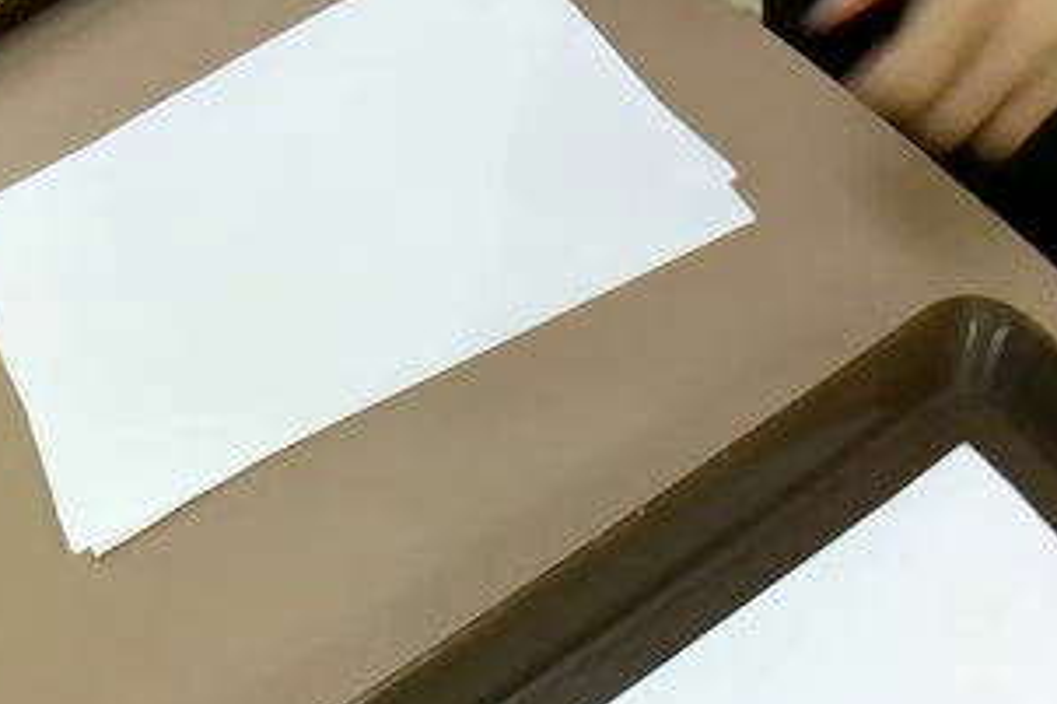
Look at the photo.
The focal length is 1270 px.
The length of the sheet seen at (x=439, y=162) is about 0.296 m.
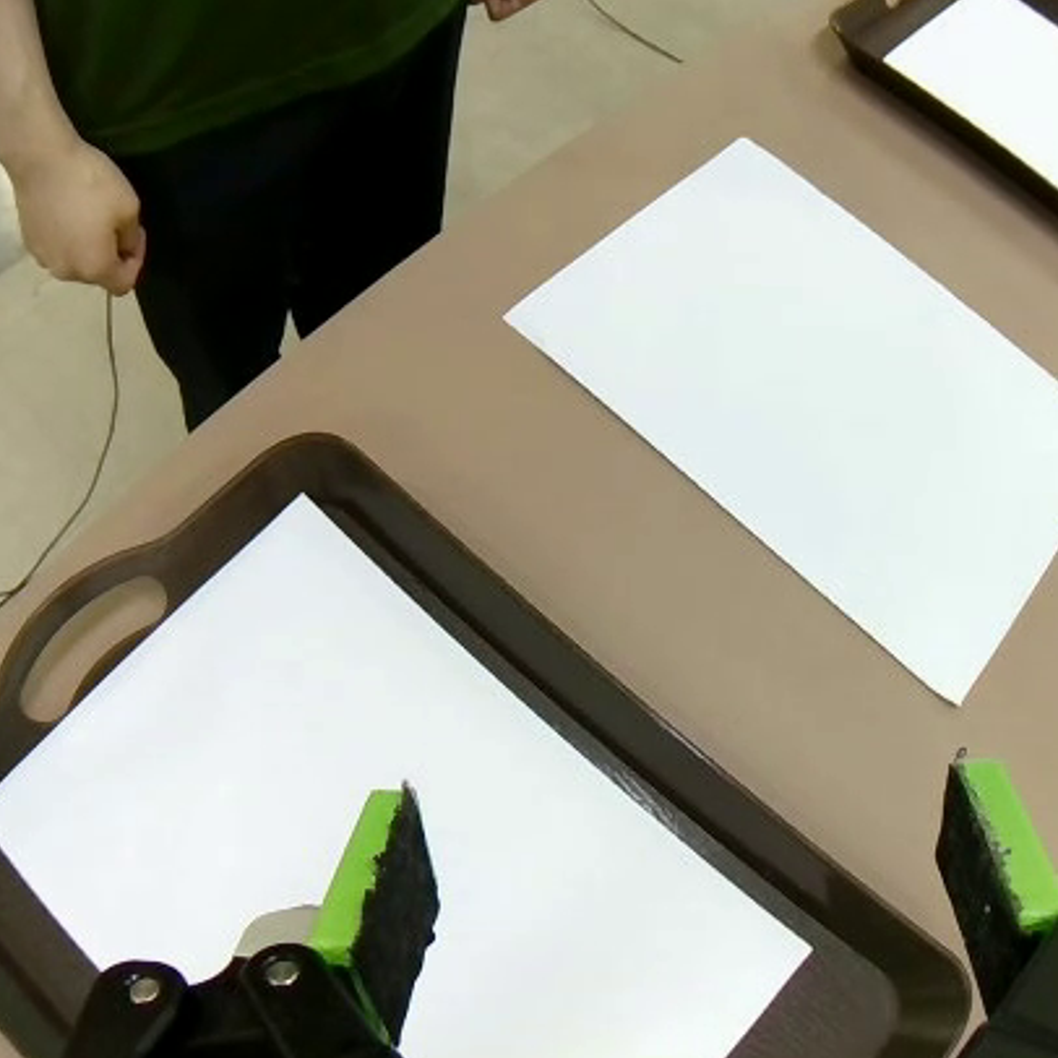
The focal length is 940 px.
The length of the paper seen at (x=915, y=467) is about 0.295 m.
